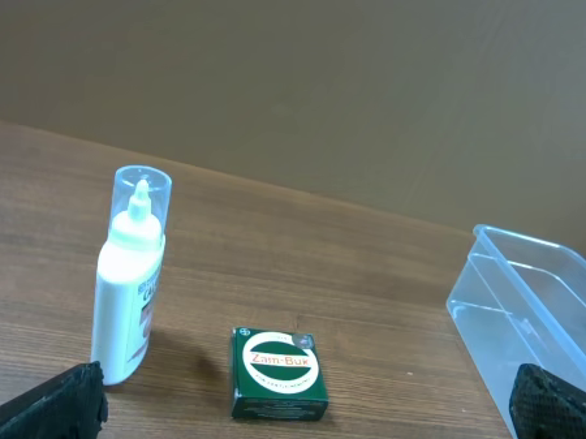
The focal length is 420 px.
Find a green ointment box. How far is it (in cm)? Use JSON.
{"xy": [279, 391], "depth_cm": 27.9}
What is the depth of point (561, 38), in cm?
54.8
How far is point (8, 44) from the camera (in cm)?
51.1
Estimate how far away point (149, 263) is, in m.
0.23
